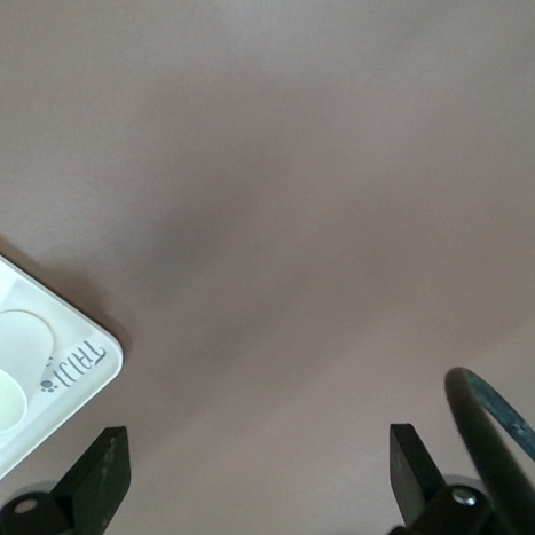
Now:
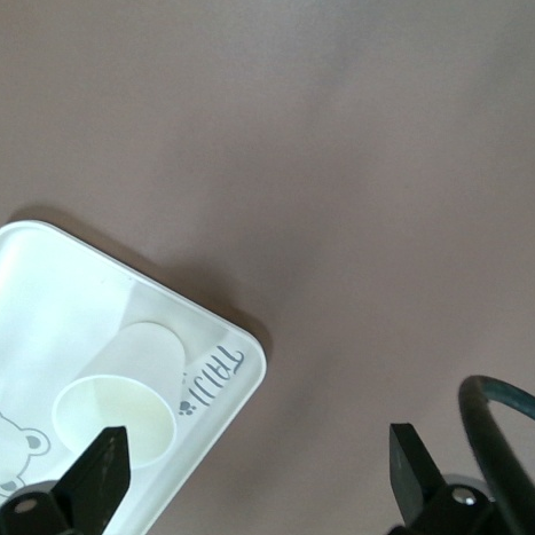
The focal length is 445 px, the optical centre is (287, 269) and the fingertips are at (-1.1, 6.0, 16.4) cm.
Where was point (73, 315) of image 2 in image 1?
out of view
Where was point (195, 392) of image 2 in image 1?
[59, 374]
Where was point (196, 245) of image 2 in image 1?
[77, 258]
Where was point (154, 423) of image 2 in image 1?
[11, 399]
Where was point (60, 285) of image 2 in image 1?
out of view
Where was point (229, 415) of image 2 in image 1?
[85, 398]
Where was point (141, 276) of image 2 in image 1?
[22, 274]
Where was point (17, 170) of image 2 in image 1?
out of view
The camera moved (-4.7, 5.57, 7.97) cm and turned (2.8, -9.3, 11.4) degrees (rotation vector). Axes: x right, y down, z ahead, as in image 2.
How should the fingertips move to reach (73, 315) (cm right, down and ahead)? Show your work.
Match in image 1: out of view, so can't triangulate
Depth ≈ 33.8 cm
Right of the camera = (x - centre x) × depth / focal length = (73 - 287) × 33.8 / 445 = -16.3 cm
Down from the camera = (y - centre y) × depth / focal length = (315 - 269) × 33.8 / 445 = 3.5 cm
Offset = (right, down, depth) - fingertips = (-16.3, 3.5, 33.8) - (-1.1, 6.0, 16.4) = (-15.2, -2.5, 17.4) cm
Would closing now pinch that exact spot? no
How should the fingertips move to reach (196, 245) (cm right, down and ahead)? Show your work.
Match in image 1: (77, 258)
Lens distortion: small
Without the rotation = (77, 258) rotated by (-2.8, 9.3, -11.4) degrees = (163, 312)
Parallax in y = 312 - 245 = 67 px
Pixels from centre = 312 - 269 = 43 px
Depth = (focal length × move down - pixels from centre × move ahead) / parallax = (445 × 5.57 - 43 × 7.97) / 67 = (2478.65 - 342.71) / 67 = 2135.94 / 67 = 31.9 cm
Right of the camera = (x - centre x) × depth / focal length = (196 - 287) × 31.9 / 445 = -6.5 cm
Down from the camera = (y - centre y) × depth / focal length = (245 - 269) × 31.9 / 445 = -1.7 cm
Offset = (right, down, depth) - fingertips = (-6.5, -1.7, 31.9) - (-1.1, 6.0, 16.4) = (-5.4, -7.7, 15.5) cm
Would closing now pinch that exact spot? no
